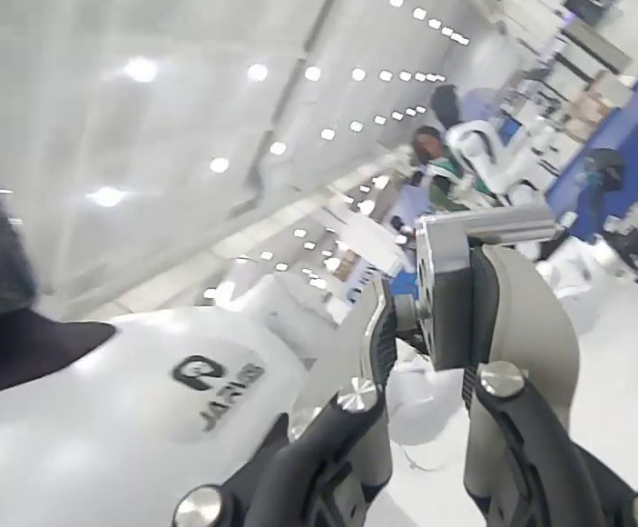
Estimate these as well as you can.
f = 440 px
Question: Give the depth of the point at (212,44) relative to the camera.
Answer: 16.1 feet

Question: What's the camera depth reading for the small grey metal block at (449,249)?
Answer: 0.4 feet

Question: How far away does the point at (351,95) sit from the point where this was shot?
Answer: 22.3 feet

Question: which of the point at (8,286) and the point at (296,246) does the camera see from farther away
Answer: the point at (296,246)

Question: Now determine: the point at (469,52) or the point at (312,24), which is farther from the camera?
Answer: the point at (469,52)

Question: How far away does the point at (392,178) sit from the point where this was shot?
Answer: 21.2 feet

